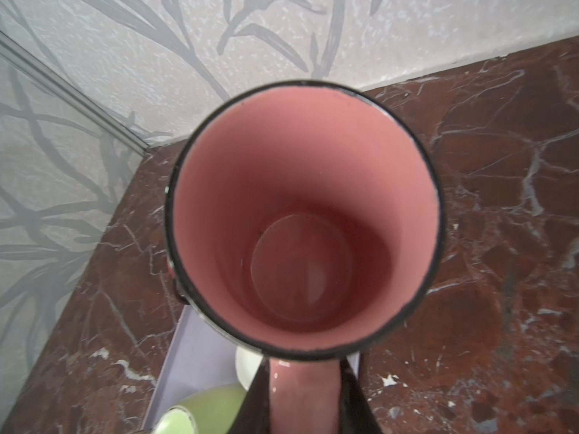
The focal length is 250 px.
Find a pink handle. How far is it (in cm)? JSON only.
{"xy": [303, 384], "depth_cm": 6.5}
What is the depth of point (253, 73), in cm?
49.3
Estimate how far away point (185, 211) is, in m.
0.063
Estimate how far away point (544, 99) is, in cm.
28.8
